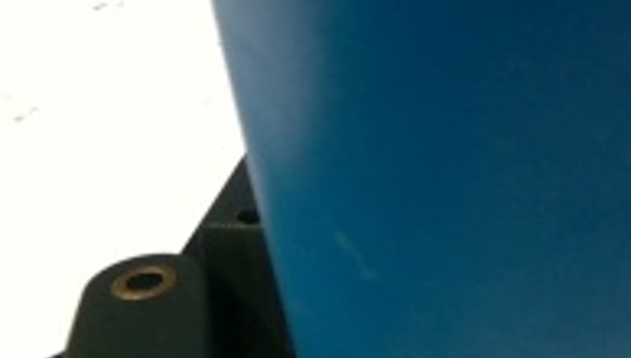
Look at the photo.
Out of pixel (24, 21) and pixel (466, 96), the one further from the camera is pixel (24, 21).
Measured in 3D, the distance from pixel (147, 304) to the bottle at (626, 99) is 0.05 meters.
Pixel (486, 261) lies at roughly 0.05 meters from the camera.
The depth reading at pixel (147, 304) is 0.08 meters.
